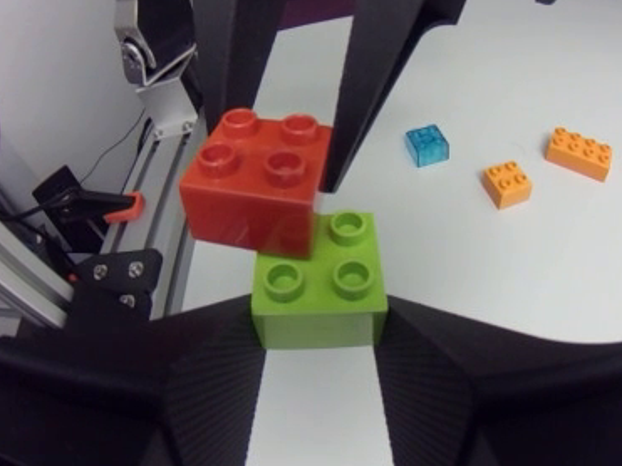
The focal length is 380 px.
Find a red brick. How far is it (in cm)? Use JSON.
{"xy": [257, 183], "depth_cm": 8.8}
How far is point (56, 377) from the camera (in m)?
0.04
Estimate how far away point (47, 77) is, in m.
0.93
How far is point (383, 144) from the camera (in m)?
0.37
